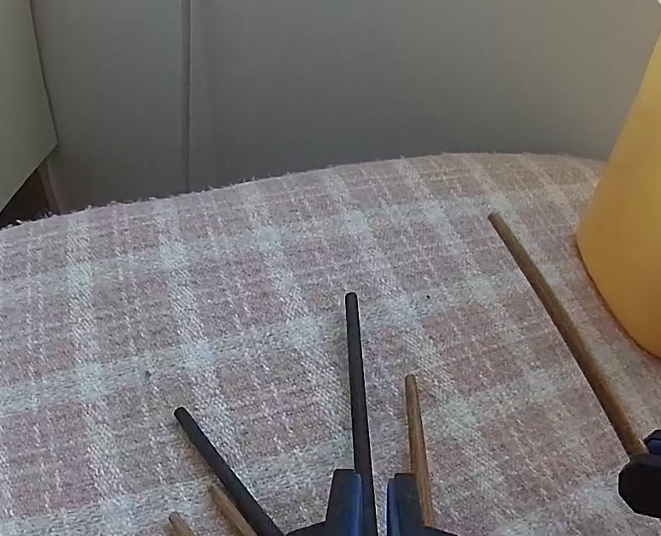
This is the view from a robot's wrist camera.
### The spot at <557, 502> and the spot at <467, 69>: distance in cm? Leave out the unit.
28.2

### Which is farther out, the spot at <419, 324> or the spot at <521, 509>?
spot at <419, 324>

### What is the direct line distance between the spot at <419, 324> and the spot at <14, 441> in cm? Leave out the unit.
15.4

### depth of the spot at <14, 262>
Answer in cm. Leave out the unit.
19.4

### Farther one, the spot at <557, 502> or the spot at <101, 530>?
spot at <557, 502>

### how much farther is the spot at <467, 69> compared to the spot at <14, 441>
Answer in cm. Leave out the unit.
18.9

